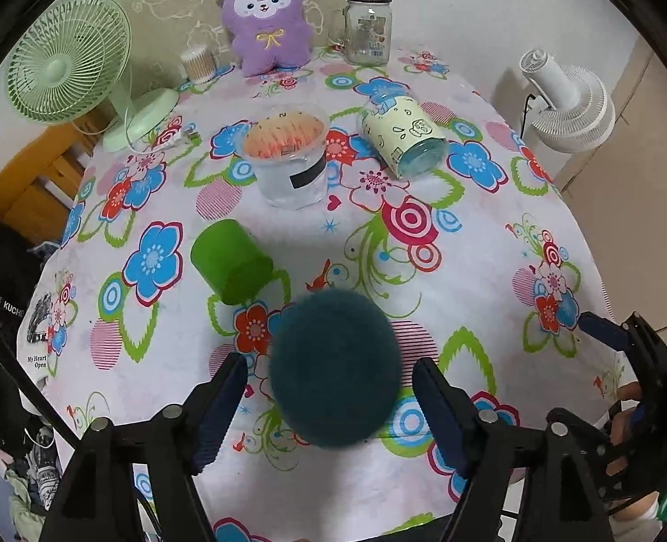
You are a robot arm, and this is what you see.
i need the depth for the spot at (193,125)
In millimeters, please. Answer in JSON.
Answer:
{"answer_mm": 328}
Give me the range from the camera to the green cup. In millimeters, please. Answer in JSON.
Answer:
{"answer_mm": 180}
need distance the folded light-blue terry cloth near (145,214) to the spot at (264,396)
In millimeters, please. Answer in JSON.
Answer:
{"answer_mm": null}
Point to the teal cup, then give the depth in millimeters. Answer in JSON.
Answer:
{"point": [335, 369], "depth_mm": 90}
